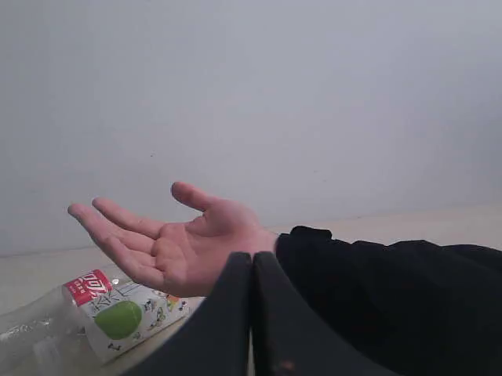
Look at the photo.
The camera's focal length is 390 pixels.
### Is the gripper's left side, from the camera's view, the side facing the bottle @ (x=92, y=317)?
yes

### Is it false that the bottle @ (x=92, y=317) sits right of the photo's centre?
yes

